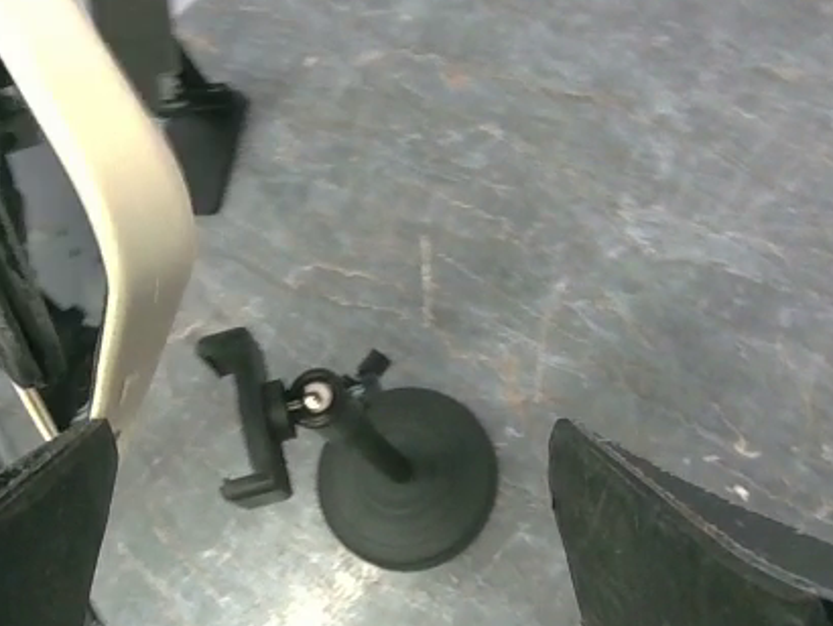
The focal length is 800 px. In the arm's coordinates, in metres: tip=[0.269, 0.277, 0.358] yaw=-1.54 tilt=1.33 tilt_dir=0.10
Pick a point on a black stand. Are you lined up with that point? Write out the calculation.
Black stand: at (407, 464)
Where the gripper would land if it went straight down: (331, 439)
Error right in the picture ≈ -0.052 m, ignoring height (the point only appears right of the landing spot because of the viewpoint)
Error up in the picture ≈ 0.089 m, ignoring height (the point only appears below the landing spot because of the viewpoint)
Picture right, in the arm's axes = (cos(yaw), sin(yaw)) = (cos(-1.54), sin(-1.54)) = (0.031, -1.000)
Picture up, in the arm's axes = (-sin(yaw), cos(yaw)) = (1.000, 0.031)
Move = error right × picture right + error up × picture up = -0.052 × (0.031, -1.000) + 0.089 × (1.000, 0.031) = (0.087, 0.055) m
Target = tip + move = (0.269, 0.277) + (0.087, 0.055) = (0.356, 0.332) m
Distance to move = √(0.087² + 0.055²) = 0.103 m
Lined up (within 0.02 m)? 0.103 ≥ 0.02, so no
